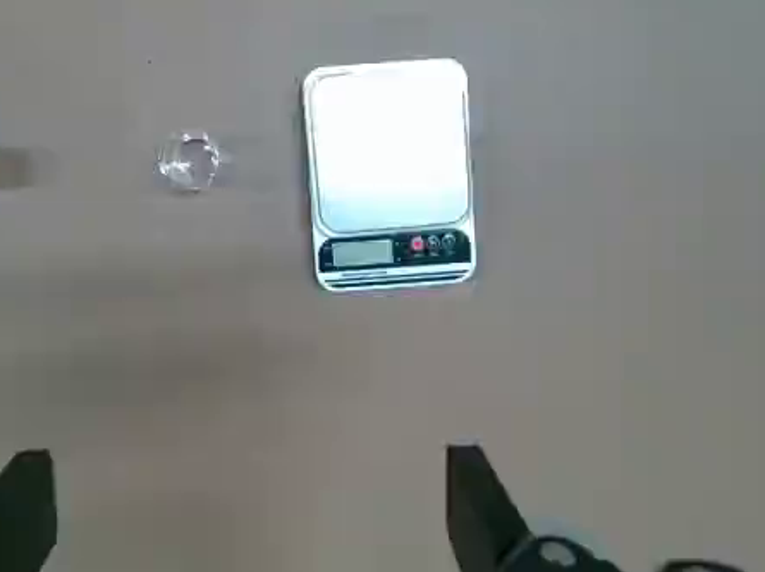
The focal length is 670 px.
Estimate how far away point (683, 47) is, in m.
0.611
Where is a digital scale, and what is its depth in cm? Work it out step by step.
Pixel: (389, 167)
Endpoints: (382, 61), (396, 288)
Span in the image = √((396 − 382)² + (288 − 61)²) = 227 px
True span ≈ 20.4 cm
Distance = focal length × true span ÷ span in the image = 670 × 20.4 ÷ 227 = 60.2 cm
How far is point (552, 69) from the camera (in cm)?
61.2
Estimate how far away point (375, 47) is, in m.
0.611
